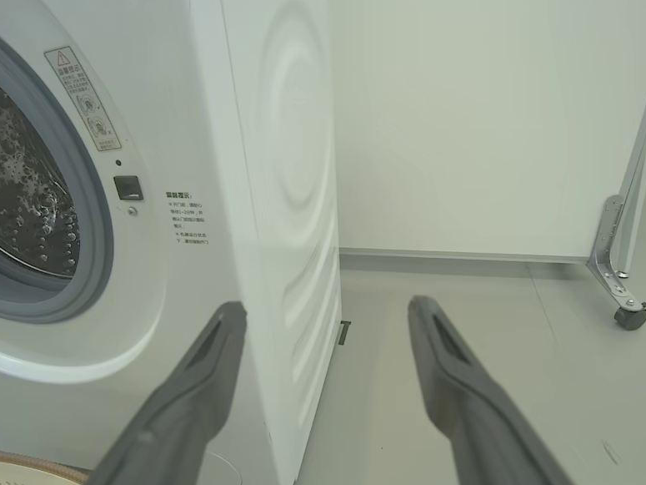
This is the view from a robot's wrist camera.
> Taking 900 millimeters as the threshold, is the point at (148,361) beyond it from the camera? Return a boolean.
false
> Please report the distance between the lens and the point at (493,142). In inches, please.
around 32.9 inches
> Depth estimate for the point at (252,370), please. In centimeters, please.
around 40.4 centimeters
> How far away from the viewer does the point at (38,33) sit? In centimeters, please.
around 30.9 centimeters
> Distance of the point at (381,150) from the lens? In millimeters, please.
around 874 millimeters
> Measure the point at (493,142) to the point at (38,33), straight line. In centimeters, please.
around 77.2 centimeters
